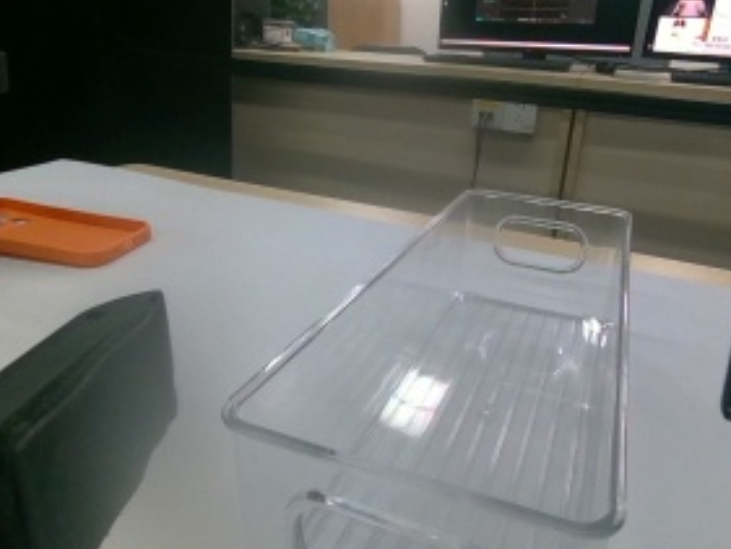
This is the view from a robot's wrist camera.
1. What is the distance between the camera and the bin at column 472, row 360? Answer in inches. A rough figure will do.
Around 12in.
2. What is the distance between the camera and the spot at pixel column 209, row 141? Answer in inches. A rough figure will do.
Around 59in.
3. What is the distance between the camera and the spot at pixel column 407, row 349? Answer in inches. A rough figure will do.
Around 12in.
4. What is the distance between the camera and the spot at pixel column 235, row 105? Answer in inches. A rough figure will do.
Around 71in.
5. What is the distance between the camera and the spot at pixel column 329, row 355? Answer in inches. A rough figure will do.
Around 8in.
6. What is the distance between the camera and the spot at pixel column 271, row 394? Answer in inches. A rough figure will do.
Around 6in.
